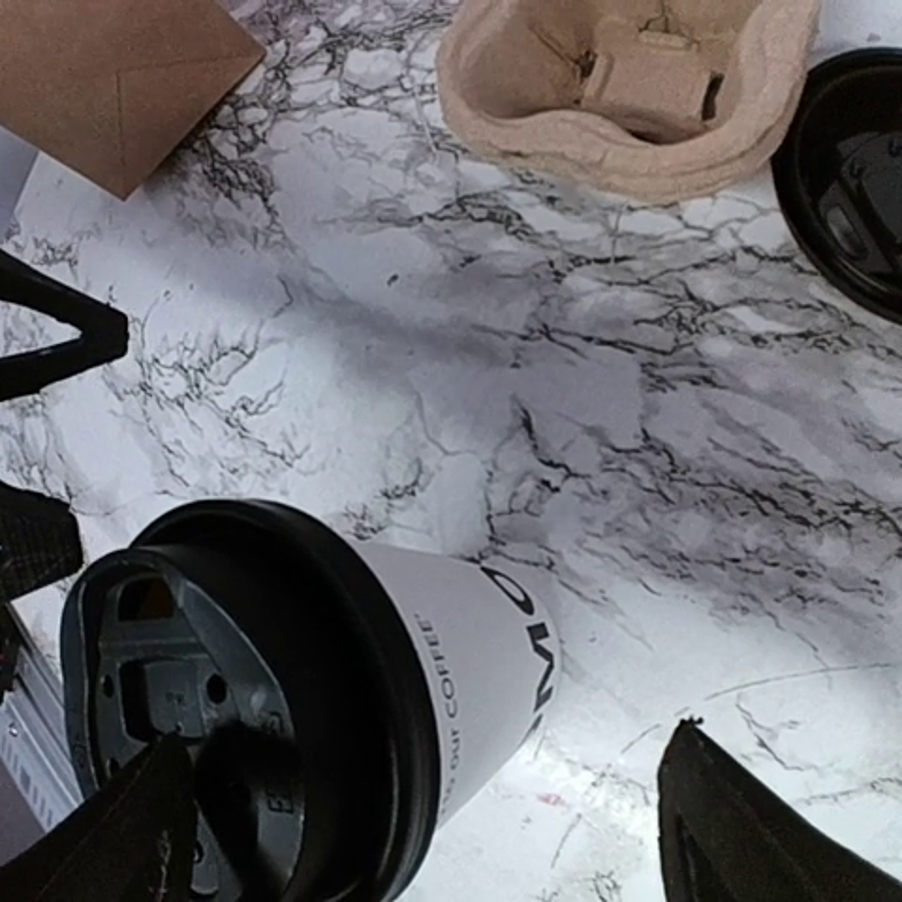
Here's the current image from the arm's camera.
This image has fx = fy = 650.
Prompt: Quick check: is the hand left or right of the brown paper bag located at (104,83) in the frame?
Response: Right

Prompt: In this image, which way should the gripper move vertically to get closer to the brown paper bag located at (104,83)? Answer up or down.
Response: Up

